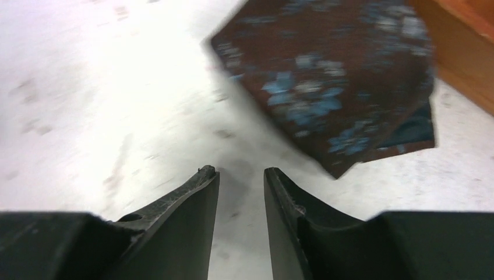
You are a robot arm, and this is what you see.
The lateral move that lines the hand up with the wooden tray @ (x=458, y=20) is 4.4 in to the right.
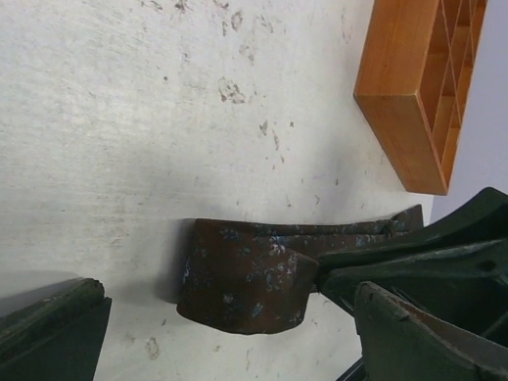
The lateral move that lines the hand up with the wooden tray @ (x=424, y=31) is 5.5 in to the right.
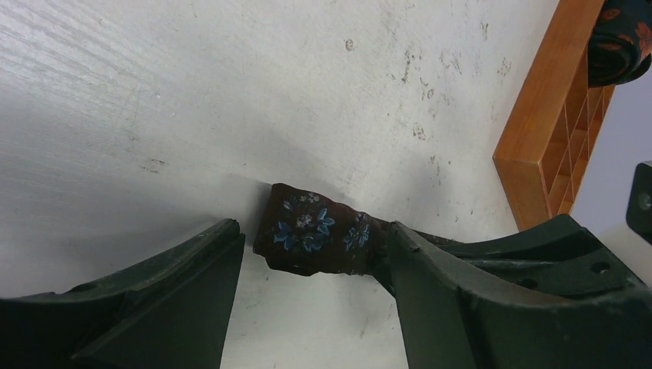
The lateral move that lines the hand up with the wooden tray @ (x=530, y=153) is 9.0 in to the right.
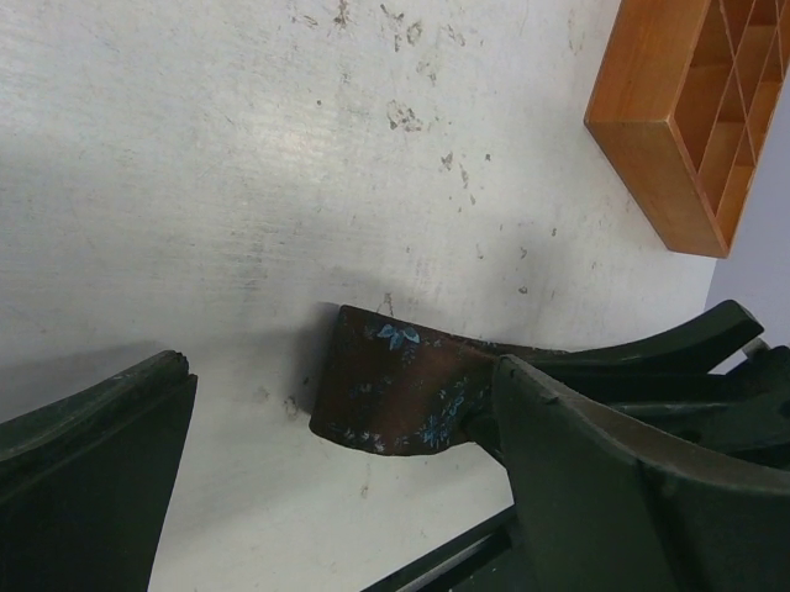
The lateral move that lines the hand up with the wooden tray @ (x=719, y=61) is 9.8 in to the right.
